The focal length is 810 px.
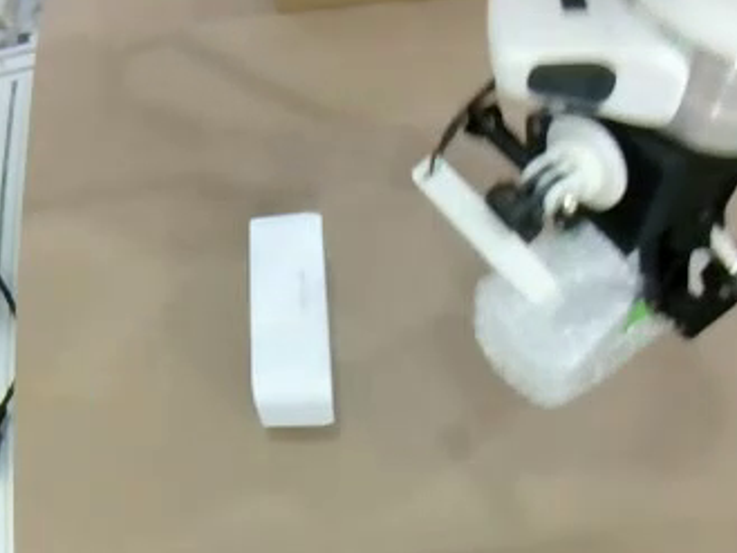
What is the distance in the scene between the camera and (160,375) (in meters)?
0.56

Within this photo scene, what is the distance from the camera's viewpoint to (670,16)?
0.28 meters

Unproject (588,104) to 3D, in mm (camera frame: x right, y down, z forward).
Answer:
(85, -68, 306)

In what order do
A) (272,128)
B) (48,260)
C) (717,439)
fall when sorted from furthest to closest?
(272,128), (48,260), (717,439)

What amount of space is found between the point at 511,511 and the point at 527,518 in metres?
0.01

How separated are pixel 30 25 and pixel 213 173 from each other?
1.61 meters

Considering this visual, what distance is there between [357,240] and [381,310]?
0.06 m

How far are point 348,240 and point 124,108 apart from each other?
237mm

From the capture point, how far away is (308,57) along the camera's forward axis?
704 millimetres

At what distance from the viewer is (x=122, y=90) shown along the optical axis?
2.261 feet

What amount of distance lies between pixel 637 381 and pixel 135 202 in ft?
1.32

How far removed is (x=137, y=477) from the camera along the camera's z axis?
0.52 metres

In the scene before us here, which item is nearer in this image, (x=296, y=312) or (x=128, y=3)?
(x=296, y=312)

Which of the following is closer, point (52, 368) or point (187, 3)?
point (52, 368)

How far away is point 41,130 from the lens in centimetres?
67.1

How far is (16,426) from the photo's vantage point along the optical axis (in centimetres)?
54.1

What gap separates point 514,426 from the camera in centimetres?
54.4

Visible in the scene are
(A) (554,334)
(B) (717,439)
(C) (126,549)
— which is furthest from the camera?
(B) (717,439)

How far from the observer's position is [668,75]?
11.36 inches

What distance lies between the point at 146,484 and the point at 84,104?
1.151 ft

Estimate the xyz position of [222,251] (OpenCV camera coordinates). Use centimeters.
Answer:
(-10.8, -1.9, 60.9)

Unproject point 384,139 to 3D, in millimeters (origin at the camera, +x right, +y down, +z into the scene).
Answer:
(13, -111, 659)

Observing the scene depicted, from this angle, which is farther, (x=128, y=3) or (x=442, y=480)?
(x=128, y=3)
